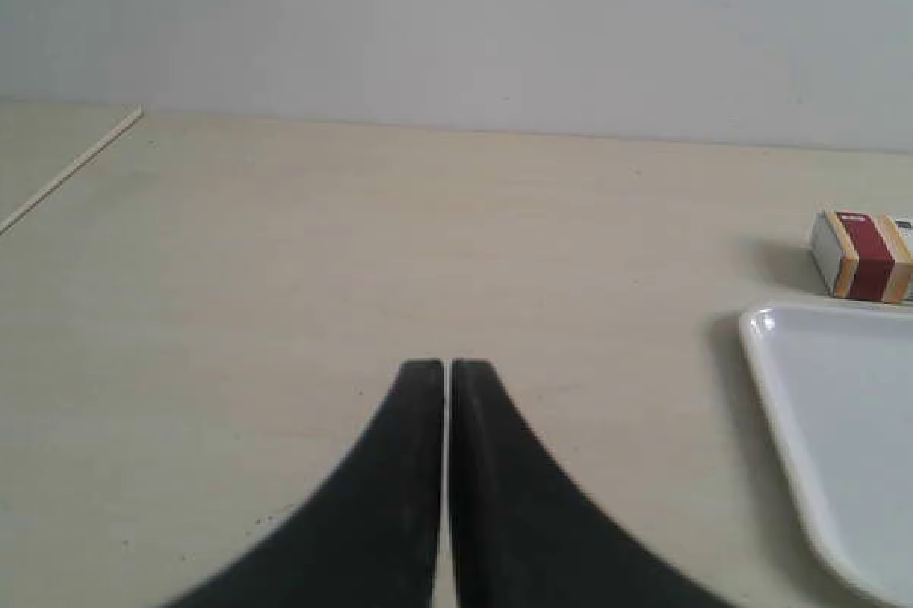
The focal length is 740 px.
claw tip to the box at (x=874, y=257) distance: 16.5 inches
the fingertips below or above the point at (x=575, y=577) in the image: above
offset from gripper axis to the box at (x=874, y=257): 10.0 inches to the right; 4.3 inches down
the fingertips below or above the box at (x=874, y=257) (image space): below
